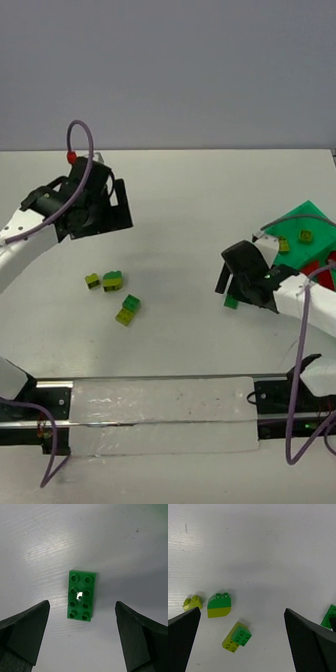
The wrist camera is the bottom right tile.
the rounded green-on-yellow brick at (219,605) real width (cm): 4.6
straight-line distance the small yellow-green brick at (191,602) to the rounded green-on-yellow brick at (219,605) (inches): 2.1
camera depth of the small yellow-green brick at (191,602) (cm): 28.7
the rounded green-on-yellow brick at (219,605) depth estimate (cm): 29.9
